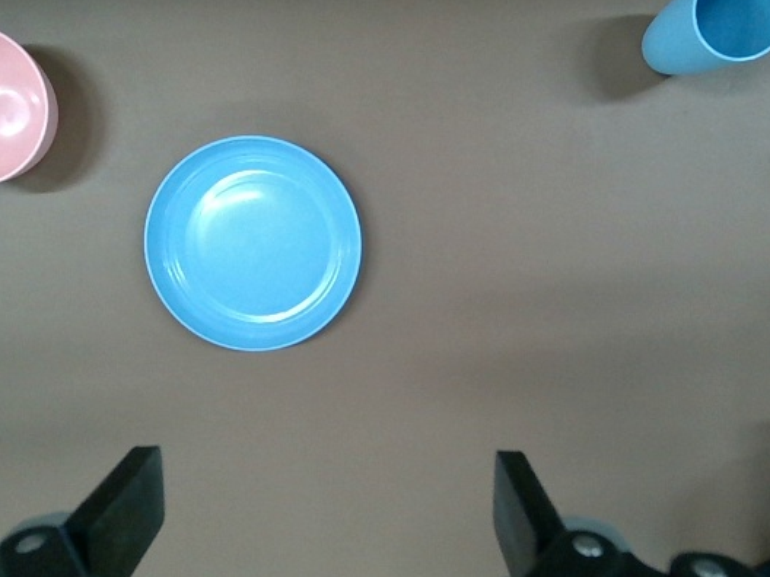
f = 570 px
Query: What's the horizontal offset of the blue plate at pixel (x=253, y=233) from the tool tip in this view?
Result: Left by 0.098 meters
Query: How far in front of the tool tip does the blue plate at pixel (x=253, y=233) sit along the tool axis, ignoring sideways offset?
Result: 0.382 meters
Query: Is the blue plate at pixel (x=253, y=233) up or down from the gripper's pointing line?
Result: Up
